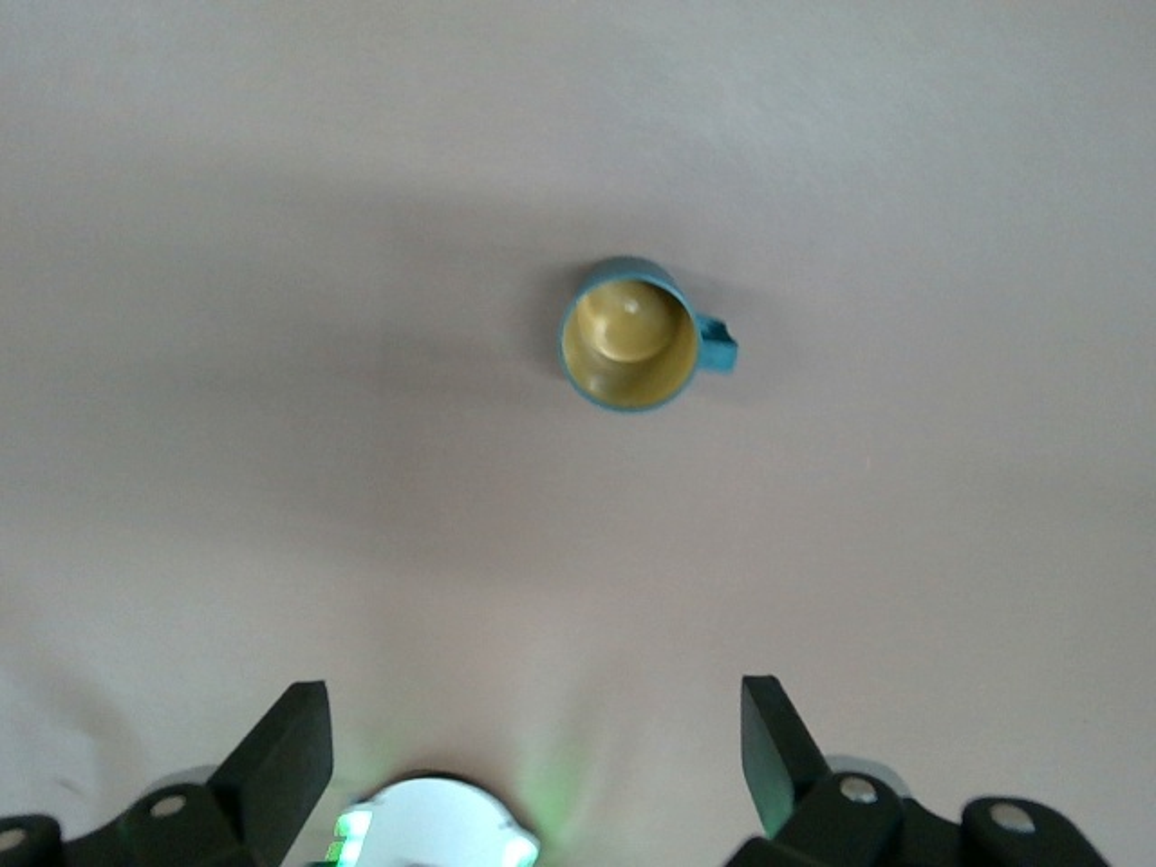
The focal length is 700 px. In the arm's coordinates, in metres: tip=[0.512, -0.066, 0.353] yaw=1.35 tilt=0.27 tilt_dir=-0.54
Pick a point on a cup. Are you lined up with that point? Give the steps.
Cup: at (636, 342)
Going straight down, the gripper lands at: (604, 341)
Error right in the image ≈ 0.022 m
Error up in the image ≈ -0.001 m
Image right, in the arm's axes = (cos(yaw), sin(yaw)) = (cos(1.35), sin(1.35)) = (0.219, 0.976)
Image up, in the arm's axes = (-sin(yaw), cos(yaw)) = (-0.976, 0.219)
Move = error right × image right + error up × image up = 0.022 × (0.219, 0.976) + (-0.001) × (-0.976, 0.219) = (0.006, 0.021) m
New position = tip + move = (0.512, -0.066) + (0.006, 0.021) = (0.518, -0.045) m
Distance to move = √(0.006² + 0.021²) = 0.022 m
Lined up (within 0.02 m)? 0.022 ≥ 0.02, so no
